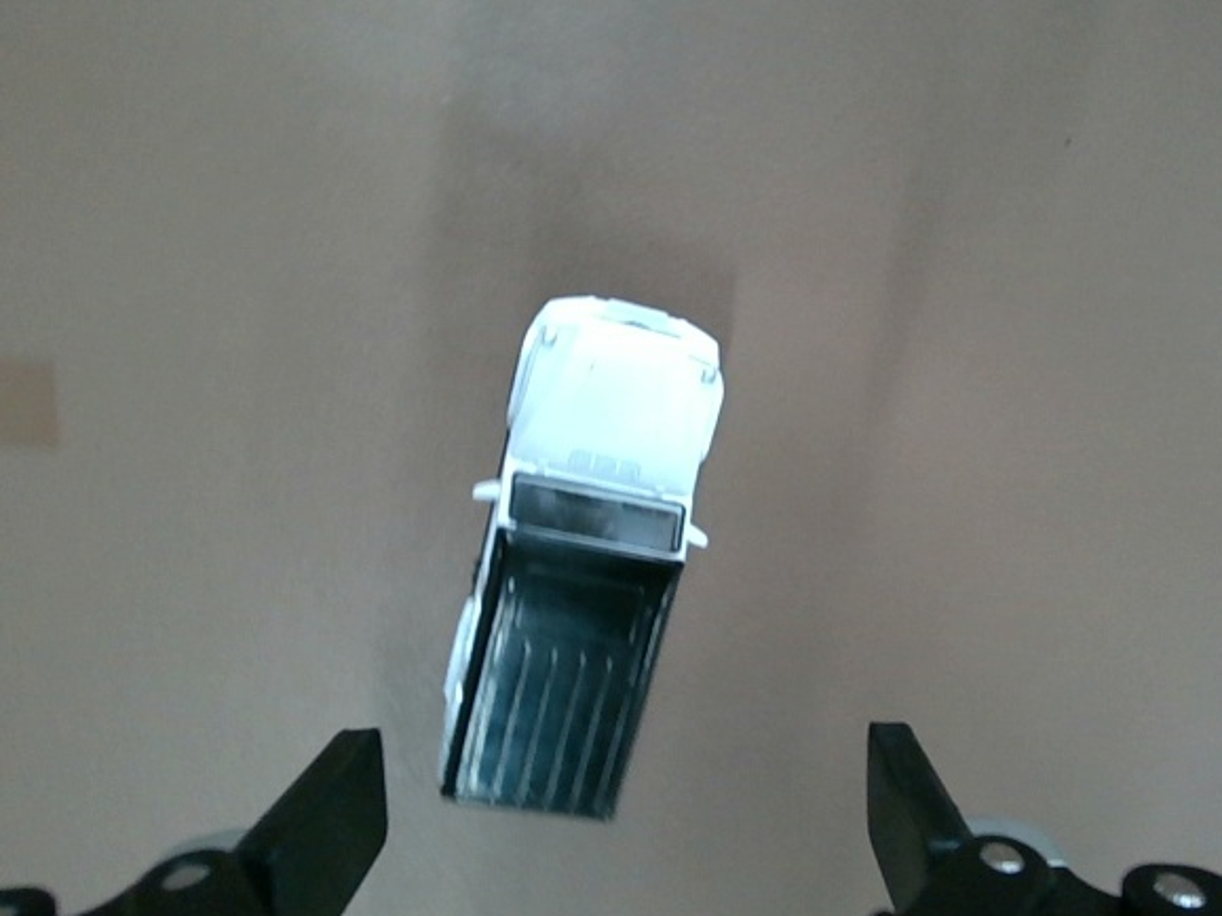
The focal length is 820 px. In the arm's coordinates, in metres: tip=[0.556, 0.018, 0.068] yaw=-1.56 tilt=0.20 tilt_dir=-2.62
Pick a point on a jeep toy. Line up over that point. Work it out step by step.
Jeep toy: pixel (592, 573)
Going straight down, the gripper lands at: (625, 659)
Error right in the image ≈ -0.007 m
Error up in the image ≈ 0.023 m
Image right, in the arm's axes = (cos(yaw), sin(yaw)) = (cos(-1.56), sin(-1.56)) = (0.011, -1.000)
Image up, in the arm's axes = (-sin(yaw), cos(yaw)) = (1.000, 0.011)
Move = error right · image right + error up · image up = -0.007 · (0.011, -1.000) + 0.023 · (1.000, 0.011) = (0.023, 0.007) m
Goal = tip + move = (0.556, 0.018) + (0.023, 0.007) = (0.579, 0.025) m
Distance to move = √(0.023² + 0.007²) = 0.024 m
Lined up to begin with (within 0.02 m)? 0.024 ≥ 0.02, so no
